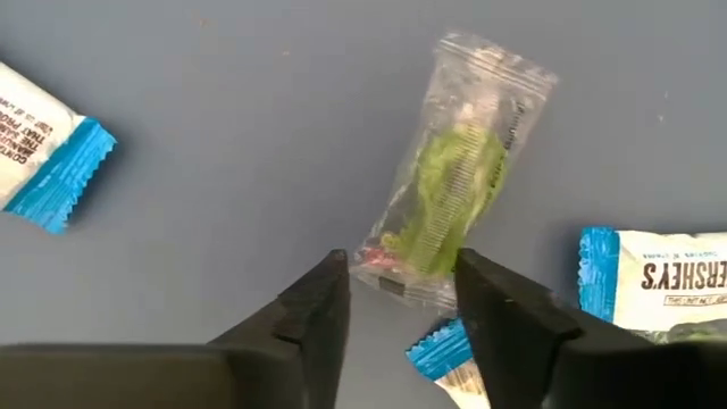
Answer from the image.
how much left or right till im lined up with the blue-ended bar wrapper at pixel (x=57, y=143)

For the blue-ended bar wrapper at pixel (x=57, y=143): 88 mm to the left.

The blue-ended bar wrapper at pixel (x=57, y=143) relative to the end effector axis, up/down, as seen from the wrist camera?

Around 39 mm up, I think.

